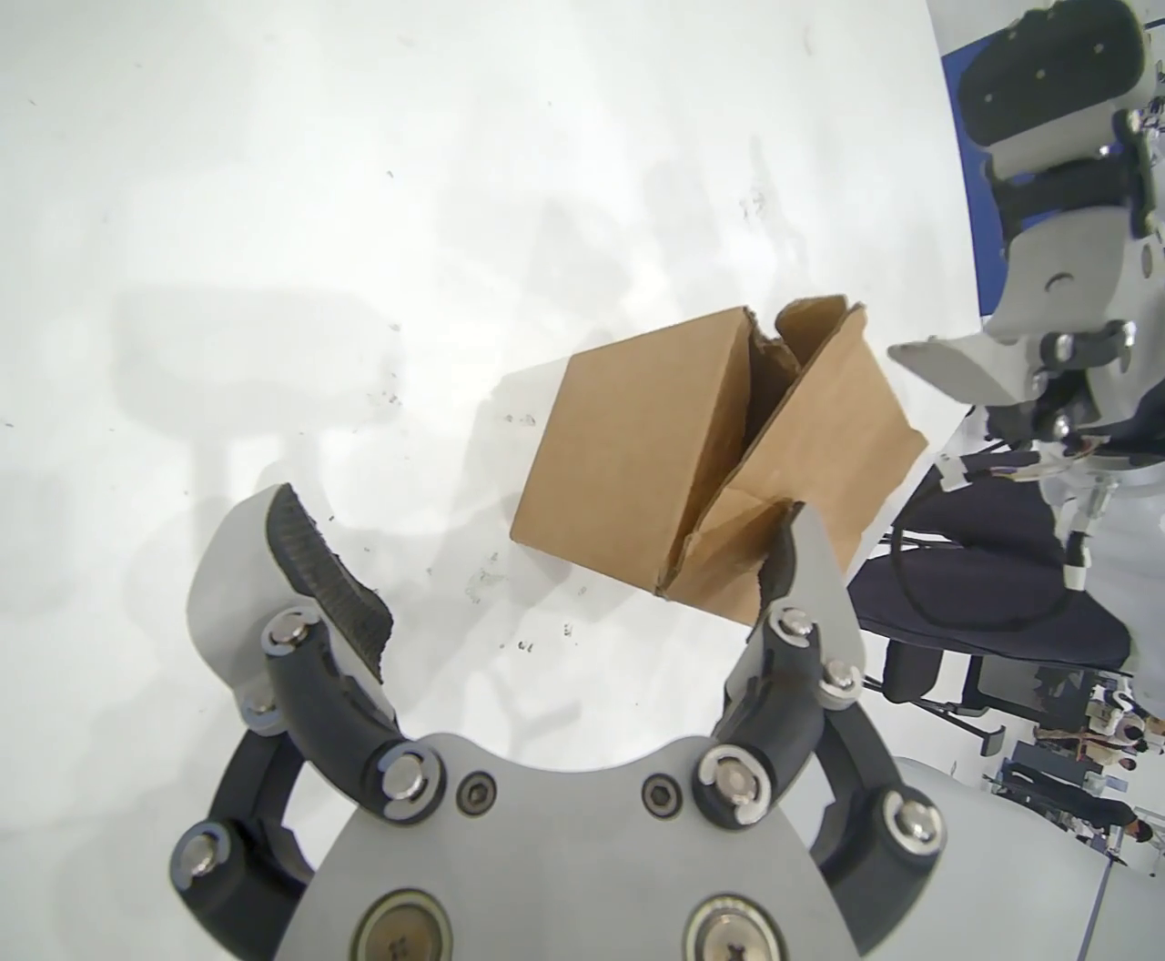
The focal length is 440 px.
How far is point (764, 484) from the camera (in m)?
0.11
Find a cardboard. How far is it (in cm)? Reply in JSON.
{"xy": [681, 439], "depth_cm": 11.2}
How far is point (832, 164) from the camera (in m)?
0.28
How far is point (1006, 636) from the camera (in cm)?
64.5
